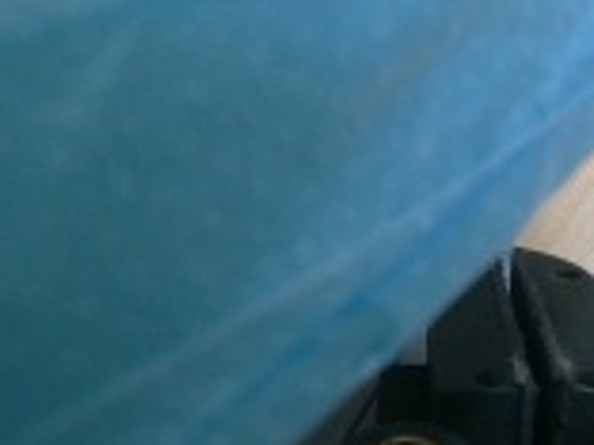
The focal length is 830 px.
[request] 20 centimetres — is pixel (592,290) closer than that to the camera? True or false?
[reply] True.
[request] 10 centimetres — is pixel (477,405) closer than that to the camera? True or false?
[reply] True.
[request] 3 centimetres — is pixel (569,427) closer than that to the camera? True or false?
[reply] False.
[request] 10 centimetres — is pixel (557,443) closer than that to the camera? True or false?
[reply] True.
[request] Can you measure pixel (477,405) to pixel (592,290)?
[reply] About 2 centimetres.
